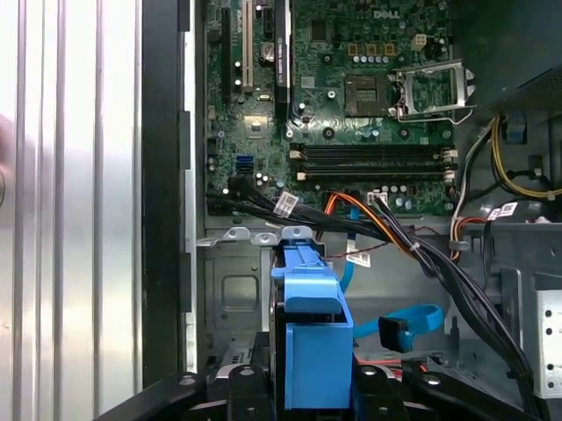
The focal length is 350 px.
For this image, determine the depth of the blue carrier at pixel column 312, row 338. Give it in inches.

4.2 inches

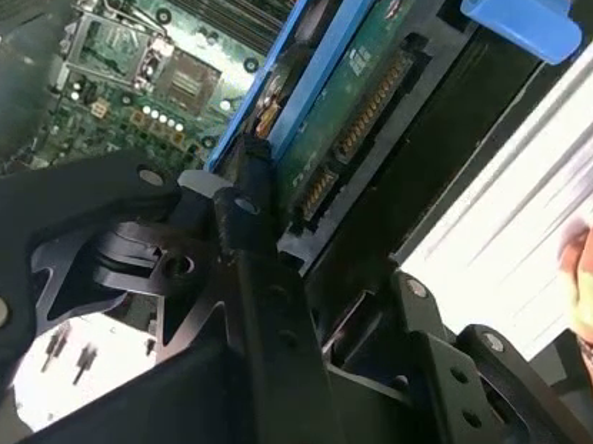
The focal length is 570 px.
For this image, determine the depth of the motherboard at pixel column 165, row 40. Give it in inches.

16.8 inches

